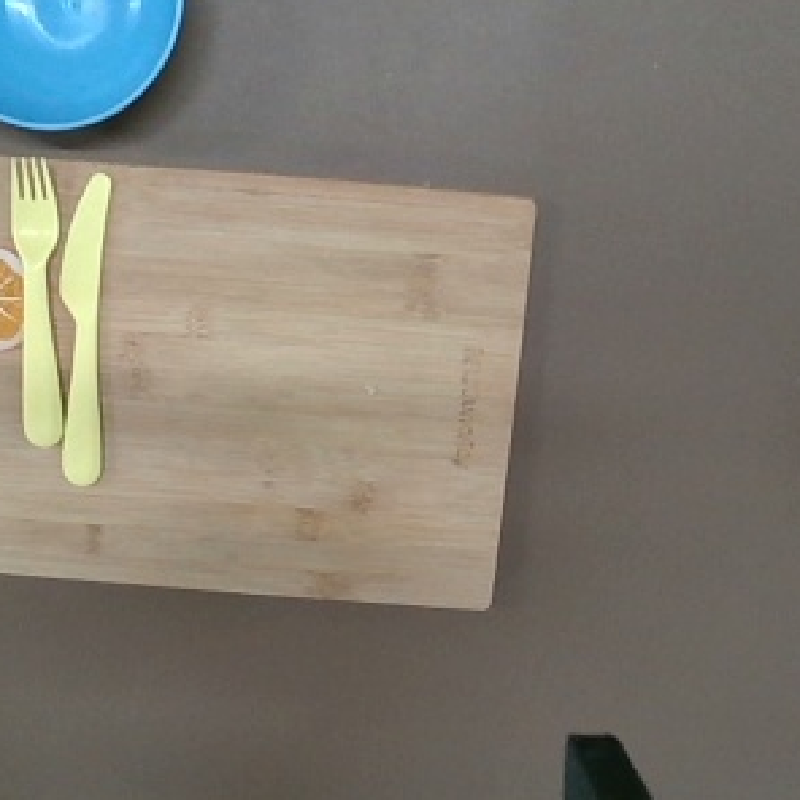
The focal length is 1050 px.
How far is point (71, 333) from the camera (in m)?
0.58
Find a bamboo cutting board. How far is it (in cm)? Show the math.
Location: (263, 382)
Endpoints: (192, 587), (225, 175)
Span in the image = √((225 − 192)² + (587 − 175)²) = 413 px
Real span ≈ 23.5 cm
Distance = focal length × real span / span in the image = 1050 × 23.5 / 413 = 59.7 cm
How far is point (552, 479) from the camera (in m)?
0.61
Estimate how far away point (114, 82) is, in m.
0.54
